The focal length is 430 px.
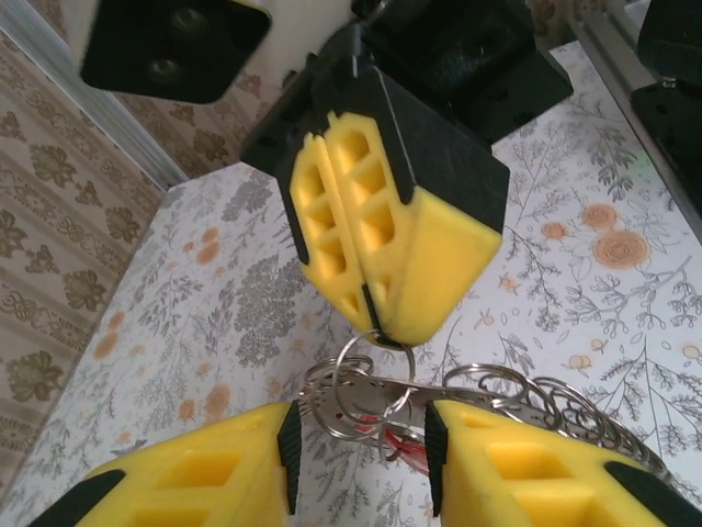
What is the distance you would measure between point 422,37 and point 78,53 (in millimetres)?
94

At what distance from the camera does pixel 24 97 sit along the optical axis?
629 mm

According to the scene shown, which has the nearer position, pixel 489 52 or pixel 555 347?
pixel 489 52

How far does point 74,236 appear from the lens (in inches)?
25.65

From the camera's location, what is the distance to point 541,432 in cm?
7.3

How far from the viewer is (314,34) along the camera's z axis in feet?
0.452

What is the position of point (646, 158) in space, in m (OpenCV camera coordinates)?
(0.270, -0.097, 0.391)

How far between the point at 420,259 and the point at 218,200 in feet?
2.093

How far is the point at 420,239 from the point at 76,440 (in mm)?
544

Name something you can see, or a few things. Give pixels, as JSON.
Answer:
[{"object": "red key", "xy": [400, 445]}]

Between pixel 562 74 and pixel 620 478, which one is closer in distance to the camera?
pixel 620 478

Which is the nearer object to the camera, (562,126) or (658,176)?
(658,176)

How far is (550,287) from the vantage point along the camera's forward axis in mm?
353

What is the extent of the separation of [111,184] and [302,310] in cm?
49.7

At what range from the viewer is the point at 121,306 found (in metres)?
0.615

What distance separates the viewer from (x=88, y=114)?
72.1 centimetres

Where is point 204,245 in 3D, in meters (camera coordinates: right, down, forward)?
(-0.219, -0.027, 0.622)

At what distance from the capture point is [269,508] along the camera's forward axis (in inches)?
2.61
